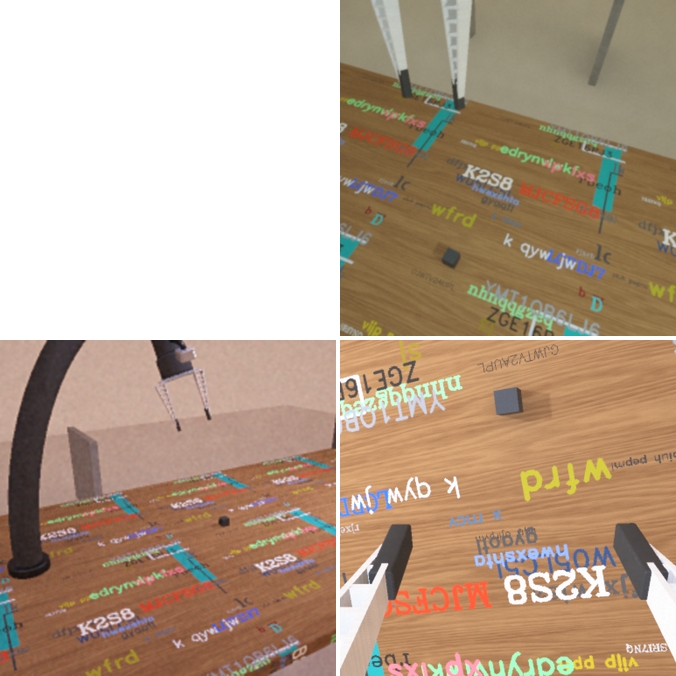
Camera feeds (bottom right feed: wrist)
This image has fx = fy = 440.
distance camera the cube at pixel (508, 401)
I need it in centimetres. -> That's 39 cm.
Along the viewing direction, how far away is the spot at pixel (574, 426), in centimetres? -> I'd estimate 40 cm.
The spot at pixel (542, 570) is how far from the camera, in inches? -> Its depth is about 17 in.
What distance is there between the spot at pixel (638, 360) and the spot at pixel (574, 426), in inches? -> approx 3 in
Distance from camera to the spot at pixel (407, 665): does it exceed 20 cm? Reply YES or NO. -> YES
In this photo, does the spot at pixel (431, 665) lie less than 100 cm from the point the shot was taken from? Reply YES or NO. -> YES
